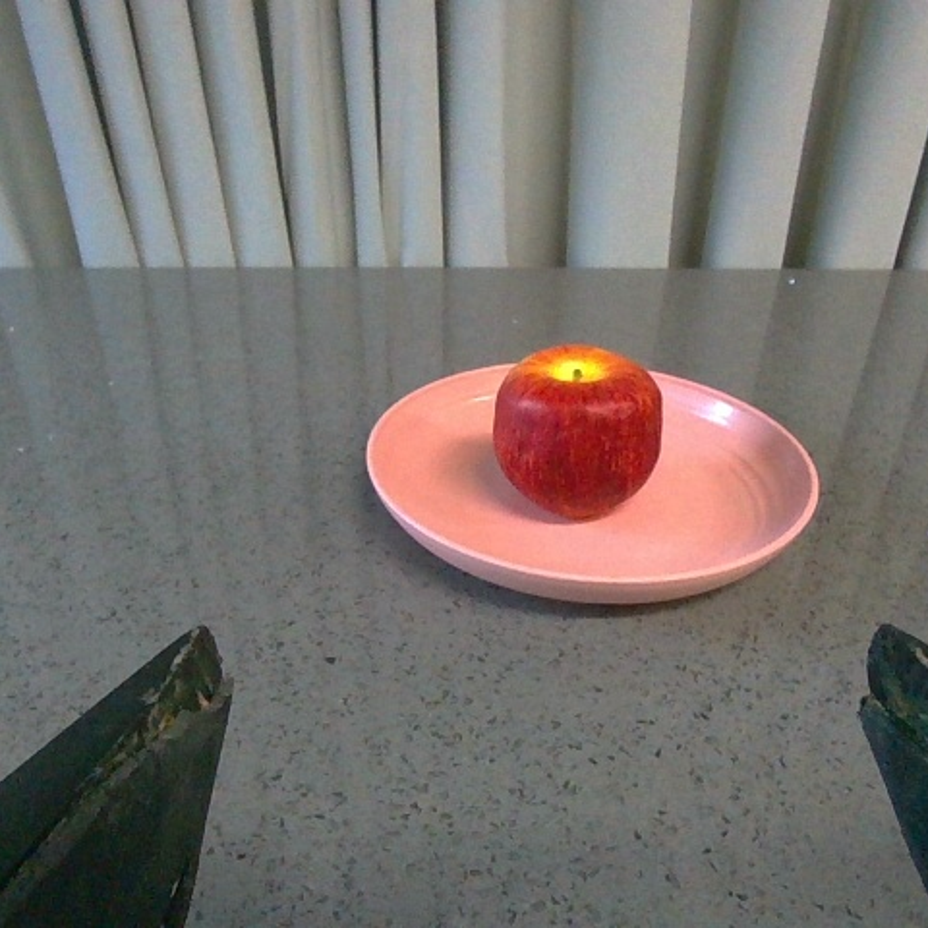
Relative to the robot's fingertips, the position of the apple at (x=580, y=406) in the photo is higher.
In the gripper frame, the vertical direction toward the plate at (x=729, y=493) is down.
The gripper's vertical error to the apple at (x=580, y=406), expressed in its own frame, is 57 mm down.
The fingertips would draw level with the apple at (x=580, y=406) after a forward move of 194 mm.
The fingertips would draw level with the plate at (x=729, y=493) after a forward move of 222 mm.
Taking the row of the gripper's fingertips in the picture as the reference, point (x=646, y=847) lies below it.
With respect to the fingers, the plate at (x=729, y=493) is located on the right.
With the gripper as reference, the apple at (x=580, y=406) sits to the right.
